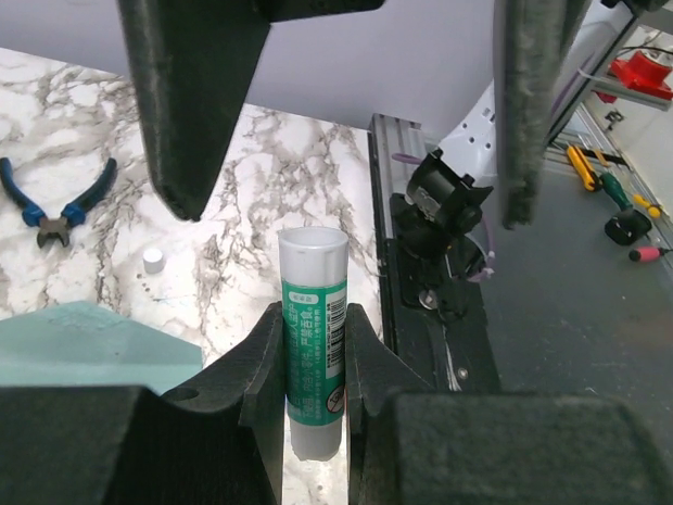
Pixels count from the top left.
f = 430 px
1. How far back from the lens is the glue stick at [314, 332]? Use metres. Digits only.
0.116
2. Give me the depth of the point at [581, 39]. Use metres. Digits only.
0.373
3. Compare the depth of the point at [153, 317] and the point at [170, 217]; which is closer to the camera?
point at [153, 317]
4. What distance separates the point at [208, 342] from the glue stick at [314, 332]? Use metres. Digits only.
0.343
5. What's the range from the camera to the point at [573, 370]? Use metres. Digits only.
0.523
